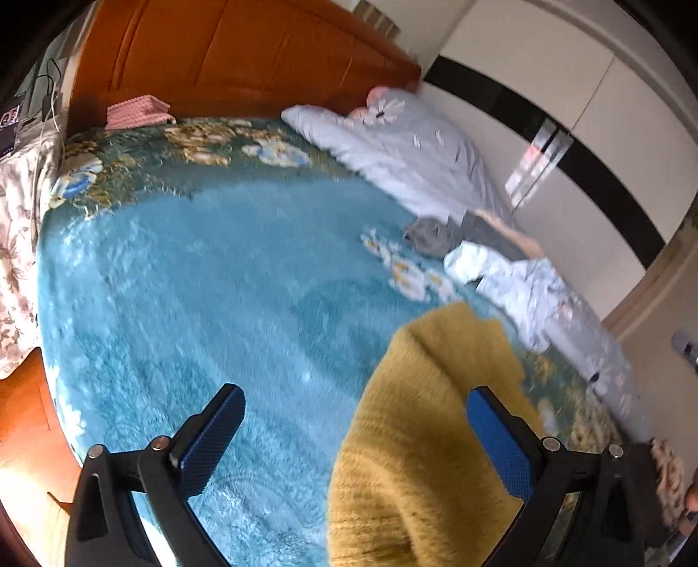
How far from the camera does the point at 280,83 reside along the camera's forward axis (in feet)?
2.377

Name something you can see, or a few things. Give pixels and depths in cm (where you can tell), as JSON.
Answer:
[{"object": "yellow knit sweater", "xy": [419, 436]}, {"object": "orange wooden headboard", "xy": [218, 56]}, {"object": "teal floral blanket", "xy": [184, 279], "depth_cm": 24.7}, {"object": "grey cloth", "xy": [429, 233], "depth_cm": 51.5}]

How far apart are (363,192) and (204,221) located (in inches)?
17.31

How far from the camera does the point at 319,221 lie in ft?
1.492

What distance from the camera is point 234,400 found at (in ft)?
0.309

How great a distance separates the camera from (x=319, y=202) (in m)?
0.506

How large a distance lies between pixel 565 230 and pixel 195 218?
1.964 metres

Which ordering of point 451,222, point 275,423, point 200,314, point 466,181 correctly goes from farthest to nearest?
point 466,181, point 451,222, point 200,314, point 275,423

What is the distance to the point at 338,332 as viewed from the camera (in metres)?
0.299

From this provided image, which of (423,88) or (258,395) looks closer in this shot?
(258,395)

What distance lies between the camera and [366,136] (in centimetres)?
79.9

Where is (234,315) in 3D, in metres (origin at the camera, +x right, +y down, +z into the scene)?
(-0.120, 0.010, 0.252)

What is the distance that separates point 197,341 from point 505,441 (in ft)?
0.791

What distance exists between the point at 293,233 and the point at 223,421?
349 mm

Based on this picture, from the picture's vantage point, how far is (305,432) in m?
0.205

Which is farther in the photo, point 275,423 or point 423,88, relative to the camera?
point 423,88

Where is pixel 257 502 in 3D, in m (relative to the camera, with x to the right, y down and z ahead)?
(-0.071, 0.145, 0.149)

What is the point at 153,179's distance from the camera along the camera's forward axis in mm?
329
